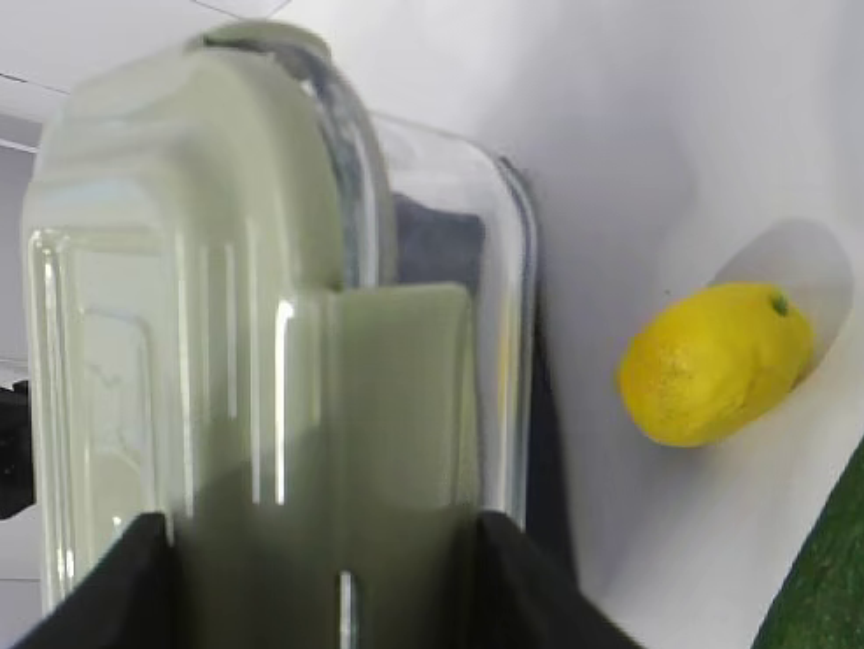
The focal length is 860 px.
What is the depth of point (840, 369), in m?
0.280
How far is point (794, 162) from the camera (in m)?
0.307
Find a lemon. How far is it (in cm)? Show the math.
Pixel: (717, 360)
Endpoints: (677, 302), (752, 420)
Span in pixels = √((752 − 677)² + (420 − 302)²) = 140 px
Physical span ≈ 4.5 cm
Depth = focal length × physical span / span in pixels = 860 × 4.5 / 140 = 27.6 cm
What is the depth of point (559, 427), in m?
0.395
